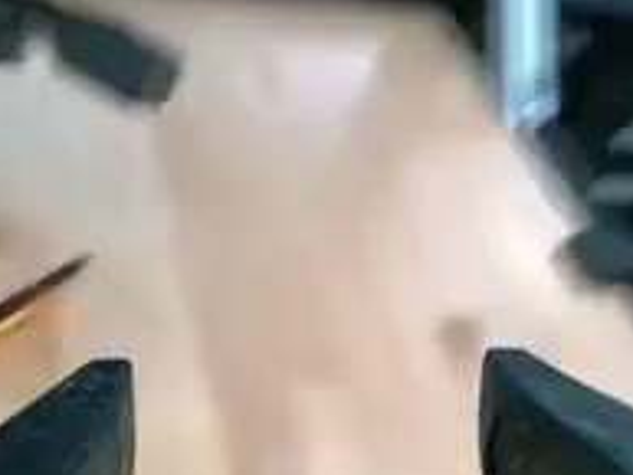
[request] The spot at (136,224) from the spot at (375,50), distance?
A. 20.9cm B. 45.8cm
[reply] A
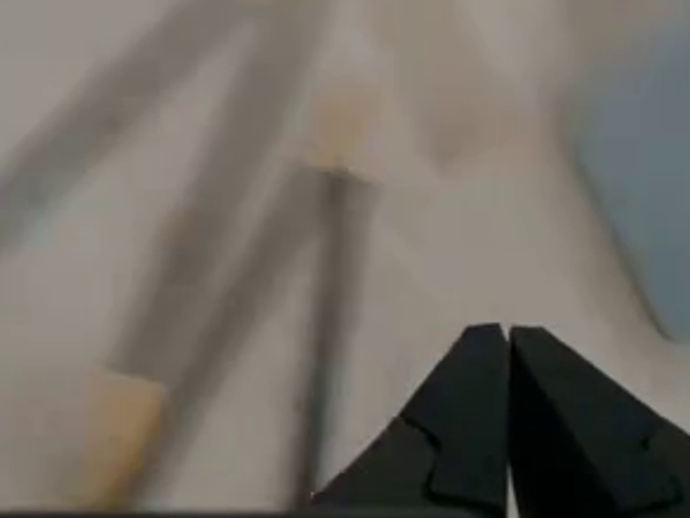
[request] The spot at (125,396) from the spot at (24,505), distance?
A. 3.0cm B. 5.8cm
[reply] A
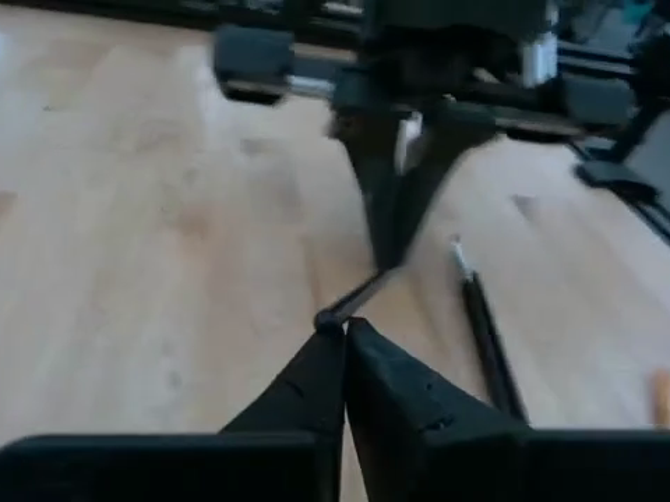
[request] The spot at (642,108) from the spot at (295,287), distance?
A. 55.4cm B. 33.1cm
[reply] A
